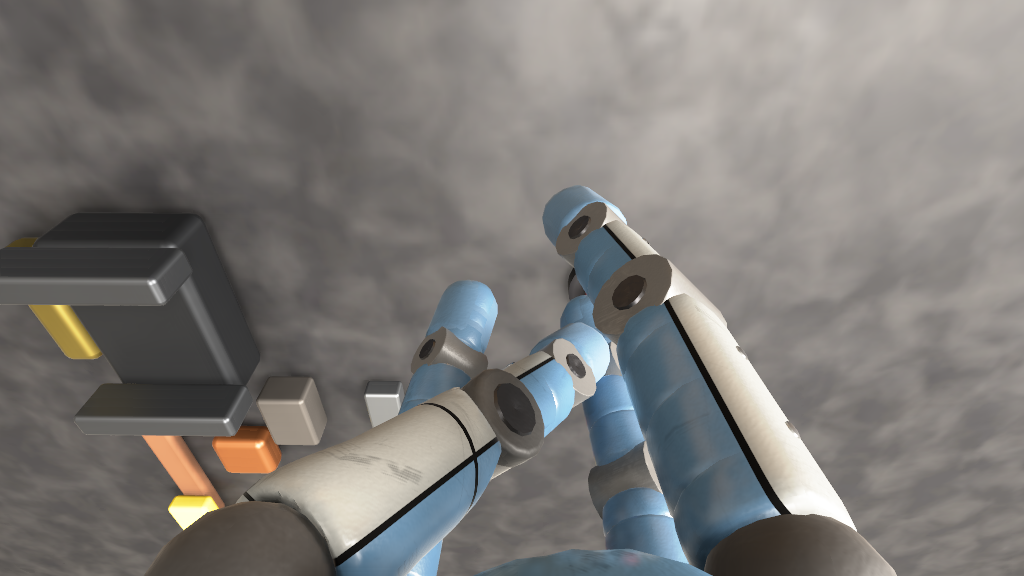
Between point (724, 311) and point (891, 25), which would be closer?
point (891, 25)

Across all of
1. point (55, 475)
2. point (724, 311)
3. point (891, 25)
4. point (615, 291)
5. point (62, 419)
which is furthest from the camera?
point (55, 475)

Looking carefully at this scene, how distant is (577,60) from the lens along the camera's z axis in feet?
0.933

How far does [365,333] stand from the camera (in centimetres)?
41.2

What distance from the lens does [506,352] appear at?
1.385 ft

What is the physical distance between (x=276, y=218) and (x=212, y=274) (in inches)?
2.35

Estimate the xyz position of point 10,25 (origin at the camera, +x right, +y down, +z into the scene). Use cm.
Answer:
(-26.9, -14.1, 27.8)

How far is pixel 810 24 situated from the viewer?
0.272 m

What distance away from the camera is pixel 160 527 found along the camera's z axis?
1.987 ft

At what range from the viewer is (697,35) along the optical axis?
276mm

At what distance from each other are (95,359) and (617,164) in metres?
0.452

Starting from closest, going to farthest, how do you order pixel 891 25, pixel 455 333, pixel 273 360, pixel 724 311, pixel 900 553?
pixel 455 333, pixel 891 25, pixel 724 311, pixel 273 360, pixel 900 553

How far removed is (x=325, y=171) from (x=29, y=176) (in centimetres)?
19.2

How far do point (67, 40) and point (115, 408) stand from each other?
237 mm

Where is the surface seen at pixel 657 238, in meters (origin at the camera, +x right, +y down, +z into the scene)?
(0.099, -0.034, 0.353)

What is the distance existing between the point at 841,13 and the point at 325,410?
1.543 feet

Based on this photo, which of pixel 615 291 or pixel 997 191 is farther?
pixel 997 191

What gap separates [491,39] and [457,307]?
0.669ft

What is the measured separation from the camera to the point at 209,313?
0.351 meters

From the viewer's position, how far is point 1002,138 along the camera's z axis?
307 millimetres

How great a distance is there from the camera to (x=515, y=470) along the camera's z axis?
0.524 metres

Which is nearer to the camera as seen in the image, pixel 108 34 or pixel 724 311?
pixel 108 34

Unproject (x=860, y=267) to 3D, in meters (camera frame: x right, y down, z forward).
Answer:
(0.246, -0.014, 0.365)
